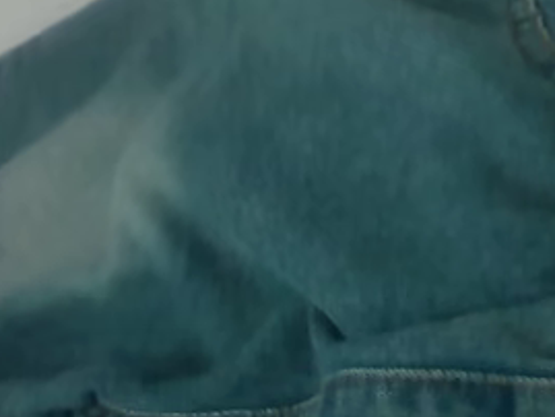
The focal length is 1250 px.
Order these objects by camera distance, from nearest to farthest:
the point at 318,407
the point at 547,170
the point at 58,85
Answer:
the point at 547,170 < the point at 318,407 < the point at 58,85

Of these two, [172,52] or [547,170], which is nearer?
[547,170]

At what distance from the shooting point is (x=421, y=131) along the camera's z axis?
347mm

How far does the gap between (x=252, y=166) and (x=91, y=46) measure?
159mm

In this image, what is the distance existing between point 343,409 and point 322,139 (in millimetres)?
91

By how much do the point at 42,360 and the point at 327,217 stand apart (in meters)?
0.164

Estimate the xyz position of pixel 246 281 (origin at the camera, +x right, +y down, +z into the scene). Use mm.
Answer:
(-10, 24, 405)

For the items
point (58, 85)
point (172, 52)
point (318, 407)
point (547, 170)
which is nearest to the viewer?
point (547, 170)

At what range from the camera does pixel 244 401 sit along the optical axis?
38.5cm

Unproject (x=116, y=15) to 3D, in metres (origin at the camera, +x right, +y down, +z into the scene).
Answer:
(-0.064, -0.077, 0.510)

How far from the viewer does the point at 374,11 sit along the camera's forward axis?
0.376 metres

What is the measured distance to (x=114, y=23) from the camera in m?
0.511

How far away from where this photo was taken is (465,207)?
326 millimetres

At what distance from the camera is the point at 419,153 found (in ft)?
1.130

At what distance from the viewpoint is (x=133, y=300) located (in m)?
0.446

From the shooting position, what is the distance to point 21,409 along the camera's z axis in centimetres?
44.7

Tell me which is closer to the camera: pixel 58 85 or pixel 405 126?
pixel 405 126

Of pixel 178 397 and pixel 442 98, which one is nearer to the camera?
pixel 442 98

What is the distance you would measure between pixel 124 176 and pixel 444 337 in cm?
18.3

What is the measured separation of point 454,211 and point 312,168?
5.9 cm

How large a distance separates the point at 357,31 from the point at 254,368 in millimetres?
108

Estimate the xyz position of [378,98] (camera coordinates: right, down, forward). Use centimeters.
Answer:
(2.9, -3.2, 36.3)

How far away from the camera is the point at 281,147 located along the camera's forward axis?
385mm
